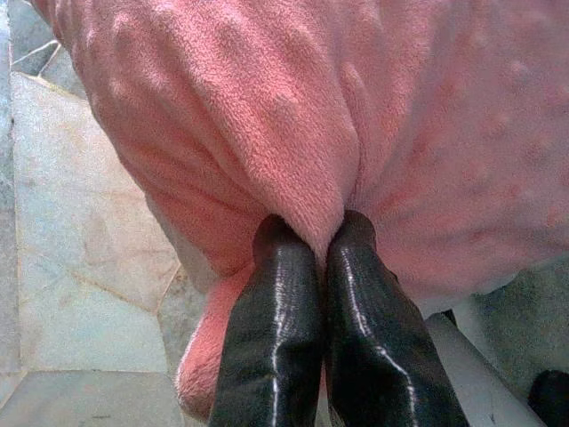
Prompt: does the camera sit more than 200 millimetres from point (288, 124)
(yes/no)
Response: No.

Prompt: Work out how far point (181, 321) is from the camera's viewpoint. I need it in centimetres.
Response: The depth is 48 centimetres.

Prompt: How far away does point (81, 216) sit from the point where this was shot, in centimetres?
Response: Its depth is about 48 centimetres.

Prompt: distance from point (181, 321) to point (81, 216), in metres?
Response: approx 0.19 metres

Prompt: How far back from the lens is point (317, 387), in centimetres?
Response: 6 centimetres.

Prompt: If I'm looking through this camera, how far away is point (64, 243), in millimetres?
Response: 476 millimetres from the camera.

